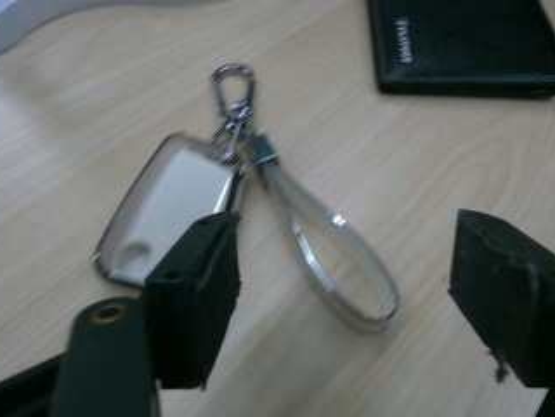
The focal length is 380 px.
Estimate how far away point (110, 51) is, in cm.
20.2
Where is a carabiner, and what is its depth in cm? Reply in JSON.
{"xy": [231, 82], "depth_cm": 19.4}
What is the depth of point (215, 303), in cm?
8.0
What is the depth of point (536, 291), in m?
0.07
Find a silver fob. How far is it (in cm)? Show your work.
Position in the image: (170, 204)
Opposite edges: (118, 280), (214, 146)
Apparent span = √((214 − 118)² + (280 − 146)²) = 165 px
Physical span ≈ 6.4 cm
Distance from the camera = focal length × physical span / apparent span = 380 × 6.4 / 165 = 14.7 cm
